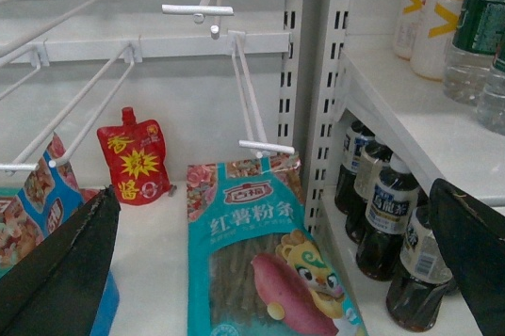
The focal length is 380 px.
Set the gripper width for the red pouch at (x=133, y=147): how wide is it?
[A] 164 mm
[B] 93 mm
B

